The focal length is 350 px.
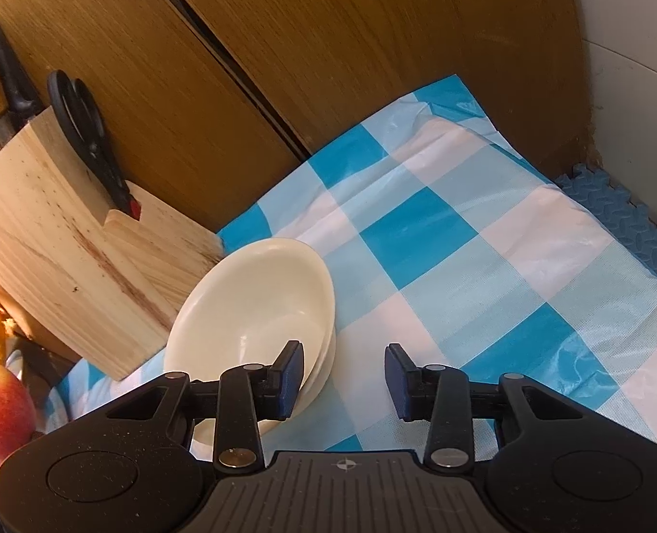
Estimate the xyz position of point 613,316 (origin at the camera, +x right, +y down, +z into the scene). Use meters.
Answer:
(0.128, 0.023, 0.124)

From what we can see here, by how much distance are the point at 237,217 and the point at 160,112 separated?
0.12 m

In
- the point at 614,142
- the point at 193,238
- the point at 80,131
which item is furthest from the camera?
the point at 614,142

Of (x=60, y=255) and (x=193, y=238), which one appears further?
(x=193, y=238)

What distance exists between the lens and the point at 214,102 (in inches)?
9.73

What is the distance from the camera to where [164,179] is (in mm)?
272

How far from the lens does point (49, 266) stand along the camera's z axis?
196 millimetres

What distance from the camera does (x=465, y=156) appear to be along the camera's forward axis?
22.4 centimetres

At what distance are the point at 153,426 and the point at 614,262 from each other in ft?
0.64

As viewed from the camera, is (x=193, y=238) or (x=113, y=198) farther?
(x=193, y=238)

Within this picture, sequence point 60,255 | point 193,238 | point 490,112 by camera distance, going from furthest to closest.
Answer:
point 490,112, point 193,238, point 60,255

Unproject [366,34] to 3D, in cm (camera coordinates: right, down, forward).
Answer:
(2.8, -18.4, 24.0)

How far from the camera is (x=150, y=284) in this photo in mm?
237

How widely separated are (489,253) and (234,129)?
0.693 feet

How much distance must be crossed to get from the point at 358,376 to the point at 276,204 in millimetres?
172

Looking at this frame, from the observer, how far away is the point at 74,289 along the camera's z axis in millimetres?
215

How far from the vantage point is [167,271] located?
23.5 centimetres

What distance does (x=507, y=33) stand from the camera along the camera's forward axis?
266 millimetres

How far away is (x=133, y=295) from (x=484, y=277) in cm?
23.3

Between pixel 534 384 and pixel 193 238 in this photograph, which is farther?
pixel 193 238

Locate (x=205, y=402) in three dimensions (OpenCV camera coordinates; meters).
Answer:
(-0.033, 0.036, 0.088)

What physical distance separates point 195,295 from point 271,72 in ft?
0.56

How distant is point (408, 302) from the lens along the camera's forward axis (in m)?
0.19
